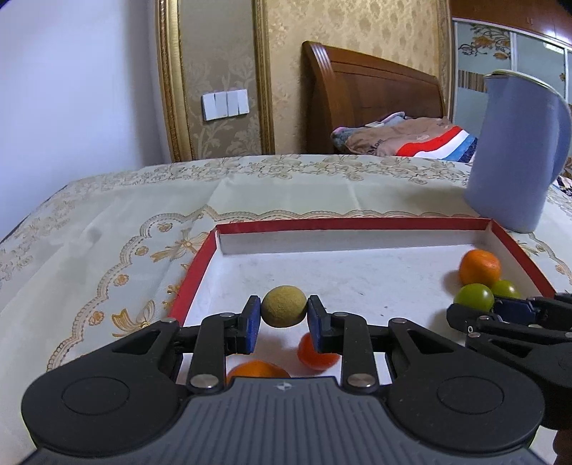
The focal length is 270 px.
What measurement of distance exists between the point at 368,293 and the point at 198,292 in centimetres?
14.0

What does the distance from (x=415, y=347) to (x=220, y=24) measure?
97.5 cm

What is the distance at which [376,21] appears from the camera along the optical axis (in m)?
1.170

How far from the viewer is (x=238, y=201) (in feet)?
1.212

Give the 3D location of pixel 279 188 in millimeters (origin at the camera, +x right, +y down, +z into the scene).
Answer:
(-6, -74, 402)

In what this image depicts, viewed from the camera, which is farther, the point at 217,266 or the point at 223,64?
the point at 223,64

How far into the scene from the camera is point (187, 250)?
0.270 meters

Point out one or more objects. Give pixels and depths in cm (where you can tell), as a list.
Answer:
- white wall switch (222, 104): 80.1 cm
- wooden headboard (368, 100): 121.9 cm
- round yellowish-tan fruit (283, 310): 14.0 cm
- orange (257, 370): 12.8 cm
- small red tomato (315, 352)

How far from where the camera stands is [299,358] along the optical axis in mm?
159

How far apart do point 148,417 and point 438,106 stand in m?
2.665

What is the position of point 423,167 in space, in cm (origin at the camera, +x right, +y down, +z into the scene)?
(29.1, -14.4, 48.7)

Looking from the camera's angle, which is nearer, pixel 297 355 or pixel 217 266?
pixel 297 355

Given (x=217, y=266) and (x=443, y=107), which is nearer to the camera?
(x=217, y=266)

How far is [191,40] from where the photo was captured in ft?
2.060

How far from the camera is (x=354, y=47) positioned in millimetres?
1151

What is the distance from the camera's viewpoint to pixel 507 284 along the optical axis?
164mm

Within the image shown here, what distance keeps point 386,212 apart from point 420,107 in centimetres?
185.3

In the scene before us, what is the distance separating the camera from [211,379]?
6.0 centimetres
